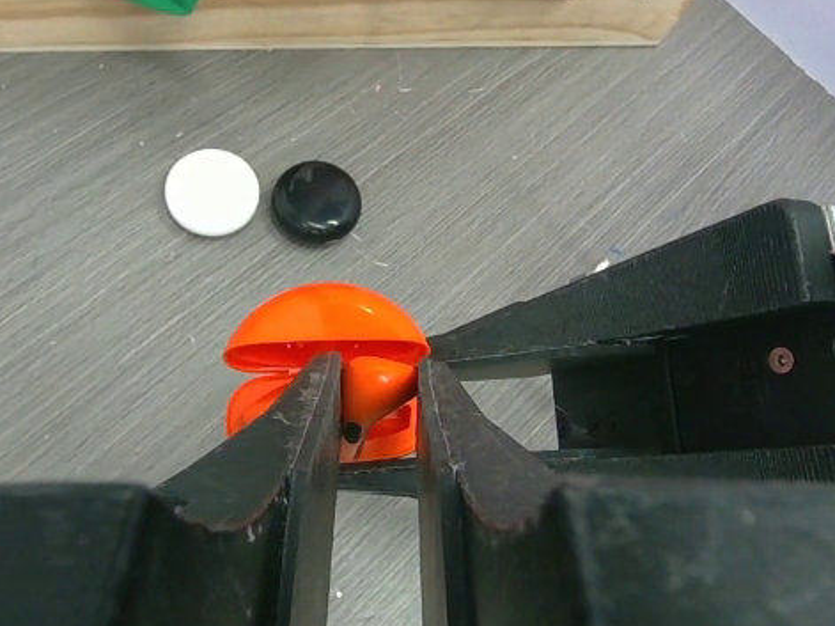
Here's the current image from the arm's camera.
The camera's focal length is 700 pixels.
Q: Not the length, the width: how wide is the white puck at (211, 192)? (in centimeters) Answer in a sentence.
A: The physical width of the white puck at (211, 192) comes out to 5 cm.
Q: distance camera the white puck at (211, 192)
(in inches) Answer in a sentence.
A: Along the camera's viewing axis, the white puck at (211, 192) is 14 in out.
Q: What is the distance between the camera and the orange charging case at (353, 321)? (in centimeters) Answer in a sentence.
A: From the lens, the orange charging case at (353, 321) is about 15 cm away.
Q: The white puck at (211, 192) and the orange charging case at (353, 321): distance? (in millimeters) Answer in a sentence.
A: The distance from the white puck at (211, 192) to the orange charging case at (353, 321) is 238 mm.
